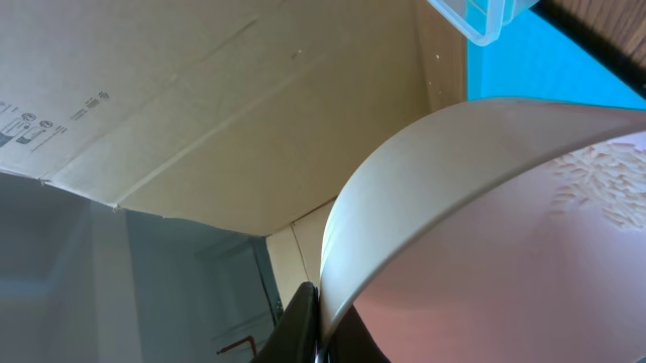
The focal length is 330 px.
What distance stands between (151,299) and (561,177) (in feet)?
8.587

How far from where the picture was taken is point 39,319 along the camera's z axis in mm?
1776

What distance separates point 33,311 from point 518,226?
8.029 ft

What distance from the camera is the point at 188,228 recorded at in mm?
2736

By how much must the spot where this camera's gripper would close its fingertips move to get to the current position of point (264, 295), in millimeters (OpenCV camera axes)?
(-498, 1011, 2846)

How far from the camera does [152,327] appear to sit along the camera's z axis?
7.088 feet

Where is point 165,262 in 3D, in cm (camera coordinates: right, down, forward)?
(-119.6, 63.8, 250.9)

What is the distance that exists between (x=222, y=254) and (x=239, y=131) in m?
2.719

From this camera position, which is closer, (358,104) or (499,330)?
(499,330)

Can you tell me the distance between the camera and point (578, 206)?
0.115 meters

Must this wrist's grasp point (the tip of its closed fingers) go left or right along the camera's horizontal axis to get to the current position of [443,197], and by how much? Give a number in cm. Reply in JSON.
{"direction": "right", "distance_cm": 2.4}

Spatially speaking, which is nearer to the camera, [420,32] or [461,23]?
[461,23]

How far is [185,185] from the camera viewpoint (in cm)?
75.9

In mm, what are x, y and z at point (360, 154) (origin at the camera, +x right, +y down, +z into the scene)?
(126, -78, 1022)

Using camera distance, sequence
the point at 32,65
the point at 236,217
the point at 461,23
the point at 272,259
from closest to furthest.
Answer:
1. the point at 461,23
2. the point at 32,65
3. the point at 236,217
4. the point at 272,259

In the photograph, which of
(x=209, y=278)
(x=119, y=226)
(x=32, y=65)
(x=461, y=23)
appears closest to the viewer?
(x=461, y=23)

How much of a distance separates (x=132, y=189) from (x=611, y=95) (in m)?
0.770

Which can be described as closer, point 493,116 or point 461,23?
point 493,116

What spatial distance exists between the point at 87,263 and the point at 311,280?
1.541 metres

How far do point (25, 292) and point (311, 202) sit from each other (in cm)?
183.4

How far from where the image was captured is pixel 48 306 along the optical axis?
5.963 feet

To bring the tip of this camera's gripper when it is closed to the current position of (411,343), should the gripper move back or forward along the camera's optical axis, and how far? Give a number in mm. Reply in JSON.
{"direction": "forward", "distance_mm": 33}

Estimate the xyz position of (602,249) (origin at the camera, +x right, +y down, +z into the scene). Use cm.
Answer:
(9.8, 2.4, 11.3)

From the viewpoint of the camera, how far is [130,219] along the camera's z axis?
2383mm

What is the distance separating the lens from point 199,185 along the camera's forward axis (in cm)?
78.2

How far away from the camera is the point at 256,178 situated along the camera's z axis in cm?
87.4

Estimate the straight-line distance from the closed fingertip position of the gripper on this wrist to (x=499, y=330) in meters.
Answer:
0.084
